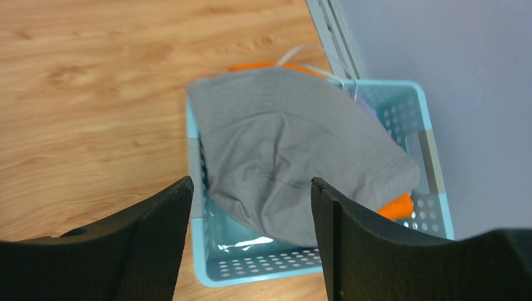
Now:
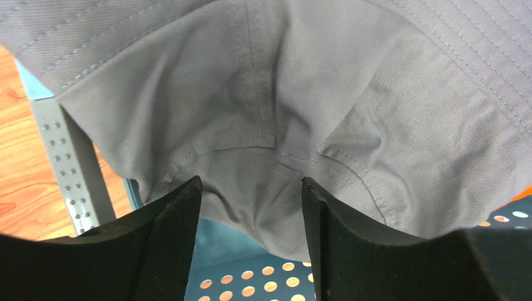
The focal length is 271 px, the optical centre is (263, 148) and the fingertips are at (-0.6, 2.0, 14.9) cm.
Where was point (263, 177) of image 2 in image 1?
[265, 193]
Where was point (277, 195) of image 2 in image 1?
[272, 203]
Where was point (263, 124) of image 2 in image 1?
[267, 166]
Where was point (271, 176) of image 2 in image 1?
[269, 192]
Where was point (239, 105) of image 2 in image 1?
[259, 155]
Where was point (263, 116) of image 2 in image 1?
[268, 162]
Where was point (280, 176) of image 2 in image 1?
[274, 192]
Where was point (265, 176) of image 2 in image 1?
[266, 193]
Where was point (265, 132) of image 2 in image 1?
[268, 169]
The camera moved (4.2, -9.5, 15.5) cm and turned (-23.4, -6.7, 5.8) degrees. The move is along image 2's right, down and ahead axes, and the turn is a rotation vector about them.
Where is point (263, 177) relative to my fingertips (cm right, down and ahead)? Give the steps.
Same point in image 1: (265, 193)
Lens distortion: small
Without the rotation = (265, 193) rotated by (23.4, 6.7, -5.8) degrees = (296, 78)
Shift in y = 78 - 177 = -99 px
Pixels from centre = 78 - 148 = -70 px
Depth = (focal length · move down - pixels from centre · move ahead) / shift = (271 · (-9.5) - (-70) · 15.5) / (-99) = (-2574.5 - (-1085)) / (-99) = -1489.5 / (-99) = 15.0 cm
Right of the camera = (x - centre x) · depth / focal length = (263 - 263) · 15.0 / 271 = 0.0 cm
Down from the camera = (y - centre y) · depth / focal length = (177 - 148) · 15.0 / 271 = 1.6 cm
From the fingertips = (right, down, depth) - fingertips = (0.0, 1.6, 15.0) - (-0.6, 2.0, 14.9) = (0.6, -0.4, 0.1) cm
Between the fingers? yes
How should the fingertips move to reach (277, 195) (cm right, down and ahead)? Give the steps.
Same point in image 1: (272, 203)
Lens distortion: small
Without the rotation = (272, 203) rotated by (23.4, 6.7, -5.8) degrees = (304, 88)
Shift in y = 88 - 195 = -107 px
Pixels from centre = 88 - 148 = -60 px
Depth = (focal length · move down - pixels from centre · move ahead) / shift = (271 · (-9.5) - (-60) · 15.5) / (-107) = (-2574.5 - (-930)) / (-107) = -1644.5 / (-107) = 15.4 cm
Right of the camera = (x - centre x) · depth / focal length = (277 - 263) · 15.4 / 271 = 0.8 cm
Down from the camera = (y - centre y) · depth / focal length = (195 - 148) · 15.4 / 271 = 2.7 cm
From the fingertips = (right, down, depth) - fingertips = (0.8, 2.7, 15.4) - (-0.6, 2.0, 14.9) = (1.4, 0.7, 0.5) cm
Between the fingers? yes
